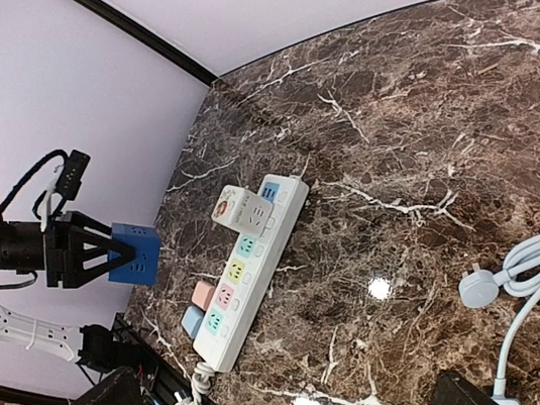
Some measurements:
Prompt: If the true camera distance of the plug seen at (478,287) were mistakenly recorded as the distance of the power strip seen at (253,260), would the recorded value for the power strip seen at (253,260) be too high or too low?
Response: Too low

Prompt: If the power strip seen at (253,260) were turned to face toward the plug seen at (478,287), which way would it face in the image, left or right?
Response: Right

Prompt: After mirroring the image top-to-bottom, is the plug seen at (478,287) on the right or left side?
Response: Right

